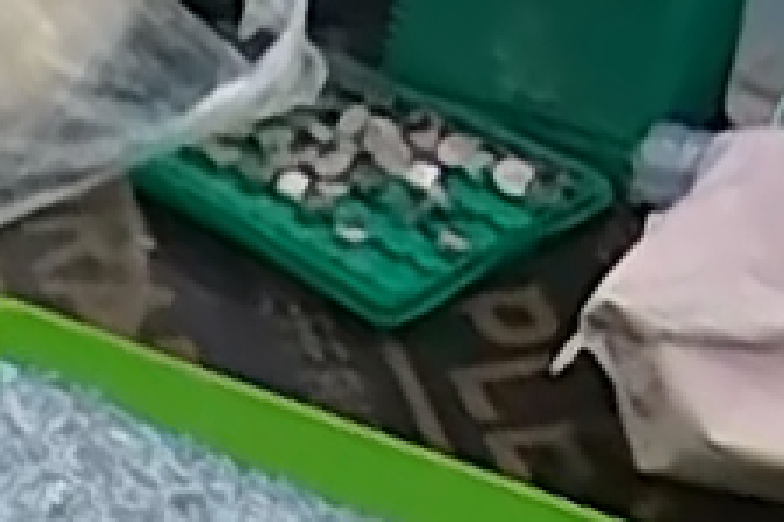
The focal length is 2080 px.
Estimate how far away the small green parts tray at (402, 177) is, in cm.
60.6
